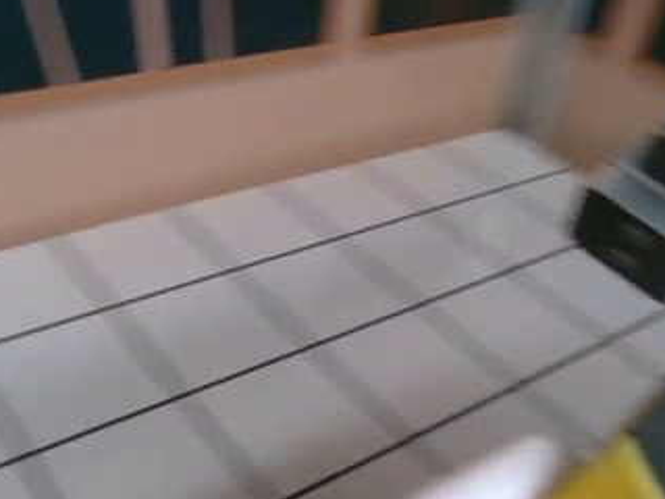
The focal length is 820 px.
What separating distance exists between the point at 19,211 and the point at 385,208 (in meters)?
0.301

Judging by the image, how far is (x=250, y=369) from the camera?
1.729 ft

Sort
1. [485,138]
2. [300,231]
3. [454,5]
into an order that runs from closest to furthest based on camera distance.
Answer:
[300,231] → [454,5] → [485,138]

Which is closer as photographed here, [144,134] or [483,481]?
[483,481]

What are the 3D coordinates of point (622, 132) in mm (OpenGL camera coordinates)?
(294, 117, -854)

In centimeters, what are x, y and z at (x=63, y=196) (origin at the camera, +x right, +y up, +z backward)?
(-20.4, 3.9, -62.6)

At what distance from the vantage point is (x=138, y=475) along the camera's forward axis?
0.442 metres

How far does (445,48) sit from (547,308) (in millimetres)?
310

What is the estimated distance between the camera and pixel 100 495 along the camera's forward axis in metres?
0.427

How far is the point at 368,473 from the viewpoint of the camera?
0.466 m

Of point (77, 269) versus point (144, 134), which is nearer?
point (77, 269)

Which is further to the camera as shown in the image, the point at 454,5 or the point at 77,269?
the point at 454,5

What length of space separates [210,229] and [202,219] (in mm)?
16

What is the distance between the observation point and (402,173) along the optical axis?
78.3 cm

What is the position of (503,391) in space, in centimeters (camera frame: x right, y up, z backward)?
(11.4, -9.5, -54.3)

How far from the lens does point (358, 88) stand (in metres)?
0.770

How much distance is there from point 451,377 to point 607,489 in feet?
1.171

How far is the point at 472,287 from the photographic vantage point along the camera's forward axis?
0.640 metres

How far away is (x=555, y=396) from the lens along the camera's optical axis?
545 mm

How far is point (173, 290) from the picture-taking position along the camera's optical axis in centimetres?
58.7

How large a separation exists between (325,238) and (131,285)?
16.7 cm

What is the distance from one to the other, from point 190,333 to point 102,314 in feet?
0.202

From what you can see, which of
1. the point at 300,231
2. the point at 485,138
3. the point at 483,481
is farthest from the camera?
the point at 485,138
